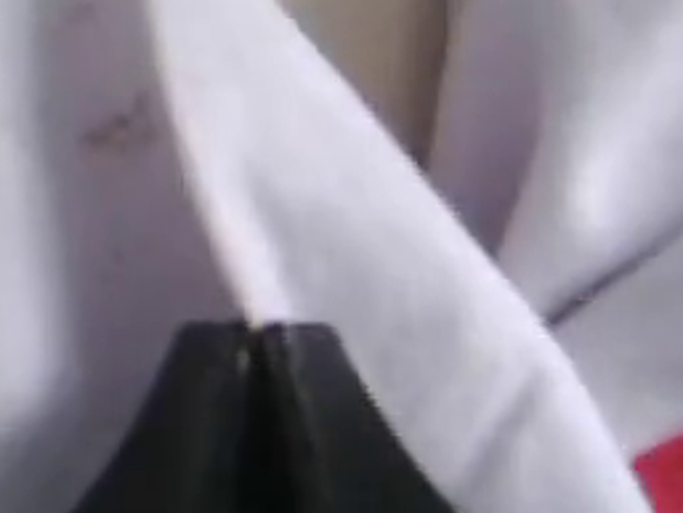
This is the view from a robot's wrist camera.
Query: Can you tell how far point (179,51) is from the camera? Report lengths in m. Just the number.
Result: 0.131
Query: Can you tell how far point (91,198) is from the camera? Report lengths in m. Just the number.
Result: 0.131
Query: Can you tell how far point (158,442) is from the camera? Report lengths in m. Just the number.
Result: 0.094
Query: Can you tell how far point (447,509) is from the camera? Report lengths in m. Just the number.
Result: 0.089
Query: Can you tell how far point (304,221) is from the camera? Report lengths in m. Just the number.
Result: 0.132
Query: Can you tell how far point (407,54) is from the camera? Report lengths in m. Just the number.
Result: 0.161
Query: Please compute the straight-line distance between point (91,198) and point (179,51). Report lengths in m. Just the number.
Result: 0.017
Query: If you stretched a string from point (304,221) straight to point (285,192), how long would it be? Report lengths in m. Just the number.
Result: 0.003
